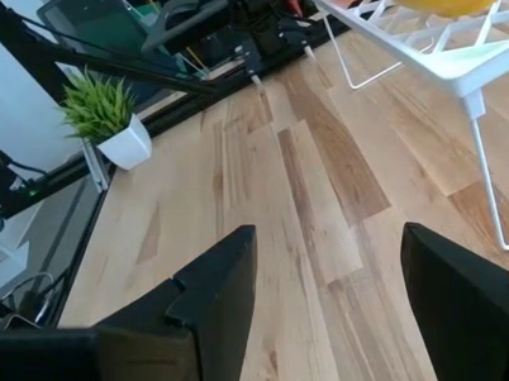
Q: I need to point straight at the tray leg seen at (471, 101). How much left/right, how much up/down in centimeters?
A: 8.1 right, 1.4 up
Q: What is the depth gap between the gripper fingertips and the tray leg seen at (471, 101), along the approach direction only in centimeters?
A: 11.7
